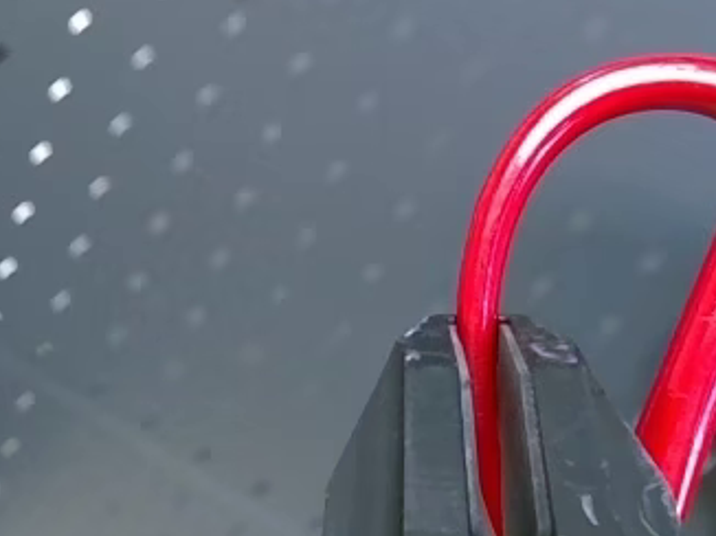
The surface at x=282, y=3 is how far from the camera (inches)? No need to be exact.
10 in.
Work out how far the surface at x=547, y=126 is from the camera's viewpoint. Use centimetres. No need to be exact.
12 cm.
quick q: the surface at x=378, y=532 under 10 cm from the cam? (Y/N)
Y.
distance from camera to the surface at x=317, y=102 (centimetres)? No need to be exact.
27 cm.
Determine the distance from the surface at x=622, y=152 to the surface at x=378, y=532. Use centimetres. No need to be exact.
19 cm.
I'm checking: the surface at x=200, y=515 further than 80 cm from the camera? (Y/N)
N.
